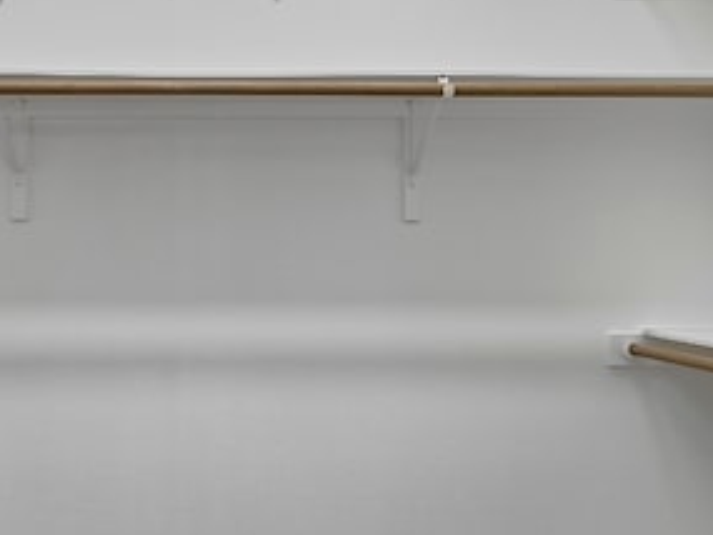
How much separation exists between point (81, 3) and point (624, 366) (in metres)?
1.61

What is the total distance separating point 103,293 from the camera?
1.88m

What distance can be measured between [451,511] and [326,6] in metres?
1.29

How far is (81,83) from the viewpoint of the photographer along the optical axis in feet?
5.24

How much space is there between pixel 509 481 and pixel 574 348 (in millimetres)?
365

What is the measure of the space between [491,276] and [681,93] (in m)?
0.57

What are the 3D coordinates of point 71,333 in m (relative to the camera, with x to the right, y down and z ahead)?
(-0.71, 0.16, 1.86)

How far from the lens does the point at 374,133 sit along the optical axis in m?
1.97

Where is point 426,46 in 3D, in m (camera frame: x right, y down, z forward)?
(0.16, -0.55, 2.01)

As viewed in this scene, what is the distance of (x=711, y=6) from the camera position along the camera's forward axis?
2107mm

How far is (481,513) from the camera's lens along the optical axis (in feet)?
6.63

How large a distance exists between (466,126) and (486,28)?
251mm

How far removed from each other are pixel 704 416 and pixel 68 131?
171 cm

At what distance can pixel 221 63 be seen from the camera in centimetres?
192

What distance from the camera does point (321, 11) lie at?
196 cm

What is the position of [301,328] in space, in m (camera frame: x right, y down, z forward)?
(-0.14, 0.15, 1.96)

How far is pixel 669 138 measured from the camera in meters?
2.09

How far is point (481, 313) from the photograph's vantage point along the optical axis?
6.64 feet
